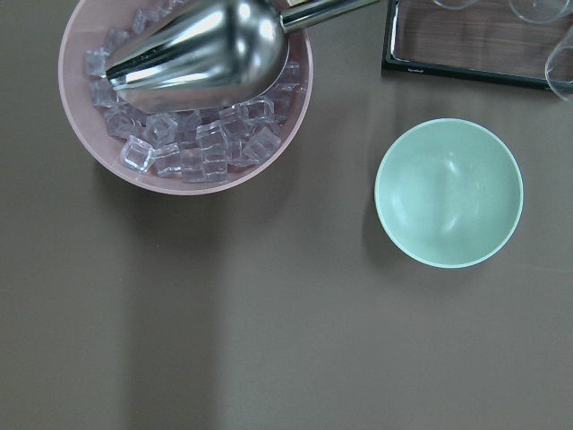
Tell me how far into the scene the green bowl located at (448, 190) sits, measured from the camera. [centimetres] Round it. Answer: 42 cm.
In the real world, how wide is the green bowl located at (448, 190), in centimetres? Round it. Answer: 14 cm.
